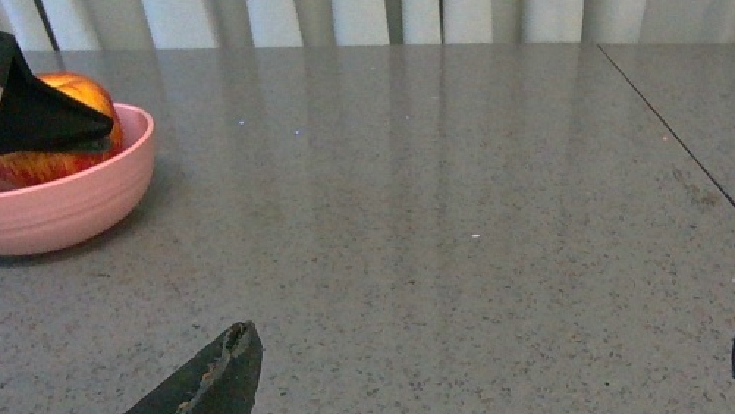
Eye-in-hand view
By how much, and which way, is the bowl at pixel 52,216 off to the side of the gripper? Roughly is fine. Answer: Best guess: 0.20 m to the left.
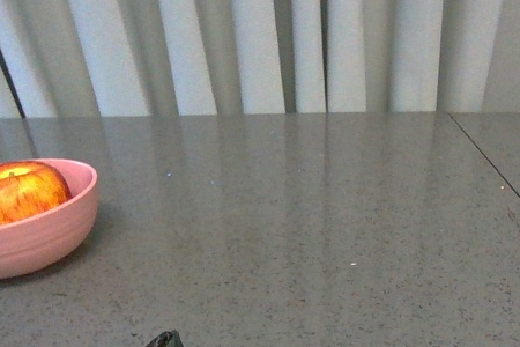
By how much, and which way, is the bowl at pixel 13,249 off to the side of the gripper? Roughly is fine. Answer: Best guess: 0.20 m to the left.
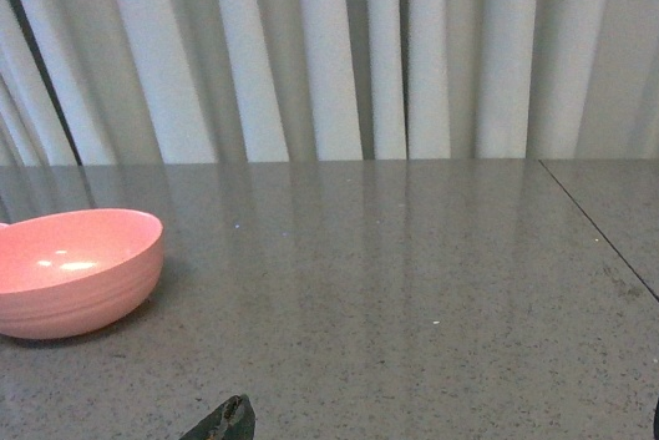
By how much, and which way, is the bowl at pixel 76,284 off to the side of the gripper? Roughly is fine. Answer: Best guess: 0.20 m to the left.
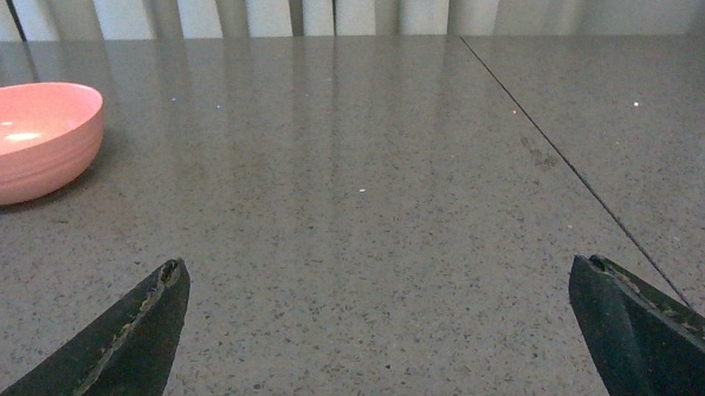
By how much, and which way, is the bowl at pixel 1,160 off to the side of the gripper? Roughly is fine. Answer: Best guess: 0.21 m to the left.
